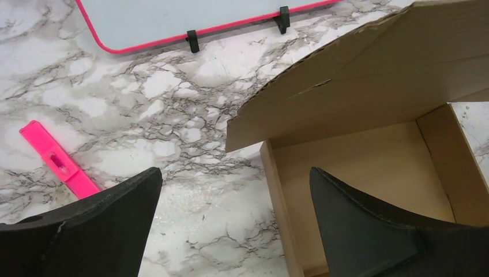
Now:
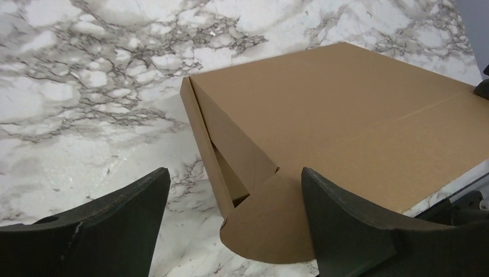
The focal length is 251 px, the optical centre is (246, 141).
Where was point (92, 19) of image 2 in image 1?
[189, 85]
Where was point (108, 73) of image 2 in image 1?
[201, 128]
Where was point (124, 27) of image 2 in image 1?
[213, 88]
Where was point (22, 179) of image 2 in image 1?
hidden
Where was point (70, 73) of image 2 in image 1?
[173, 132]
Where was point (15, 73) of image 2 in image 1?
[136, 136]
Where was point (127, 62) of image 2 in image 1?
[216, 117]
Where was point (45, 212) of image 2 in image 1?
[155, 254]
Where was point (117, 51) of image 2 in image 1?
[208, 109]
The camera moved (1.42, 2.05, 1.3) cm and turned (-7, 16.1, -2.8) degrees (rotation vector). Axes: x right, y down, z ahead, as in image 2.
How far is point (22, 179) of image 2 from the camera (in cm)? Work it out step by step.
Same point in image 1: hidden, so can't triangulate
Depth by eye: about 27.1 cm
